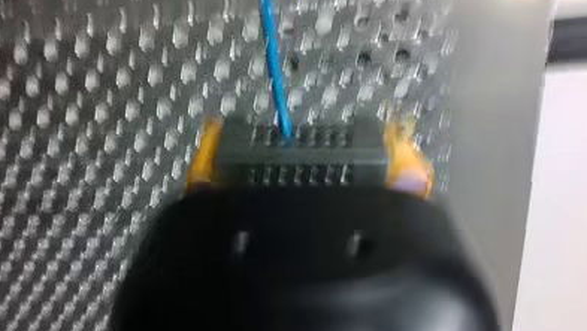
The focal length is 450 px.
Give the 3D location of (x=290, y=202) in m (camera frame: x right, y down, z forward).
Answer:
(-0.001, 0.007, 0.087)

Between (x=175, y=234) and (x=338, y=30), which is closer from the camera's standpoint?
(x=175, y=234)

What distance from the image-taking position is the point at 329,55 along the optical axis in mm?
246

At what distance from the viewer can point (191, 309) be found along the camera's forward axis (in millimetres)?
70

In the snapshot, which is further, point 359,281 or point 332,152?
point 332,152

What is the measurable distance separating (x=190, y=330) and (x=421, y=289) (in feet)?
0.121

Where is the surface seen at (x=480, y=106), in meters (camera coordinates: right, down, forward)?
(0.102, -0.032, 0.248)

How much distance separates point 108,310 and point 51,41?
0.666 ft

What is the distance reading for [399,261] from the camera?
74mm

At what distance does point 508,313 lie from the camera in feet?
0.992

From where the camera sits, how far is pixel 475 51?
9.34 inches

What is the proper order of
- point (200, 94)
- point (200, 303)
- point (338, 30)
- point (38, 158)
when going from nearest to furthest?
point (200, 303), point (338, 30), point (200, 94), point (38, 158)

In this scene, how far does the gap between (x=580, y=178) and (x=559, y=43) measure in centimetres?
9.2

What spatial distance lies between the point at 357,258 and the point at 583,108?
0.264 metres

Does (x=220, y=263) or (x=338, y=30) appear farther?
(x=338, y=30)

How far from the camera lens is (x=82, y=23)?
25.4 centimetres

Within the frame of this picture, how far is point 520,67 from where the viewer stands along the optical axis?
0.238 metres

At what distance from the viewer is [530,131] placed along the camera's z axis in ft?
0.824

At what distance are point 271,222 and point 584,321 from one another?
35.4 centimetres

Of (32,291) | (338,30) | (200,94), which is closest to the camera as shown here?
(338,30)

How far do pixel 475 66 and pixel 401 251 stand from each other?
194 mm

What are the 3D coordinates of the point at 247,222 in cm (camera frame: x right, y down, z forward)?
(-0.9, 1.1, 8.2)

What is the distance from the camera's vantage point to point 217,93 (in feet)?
0.860
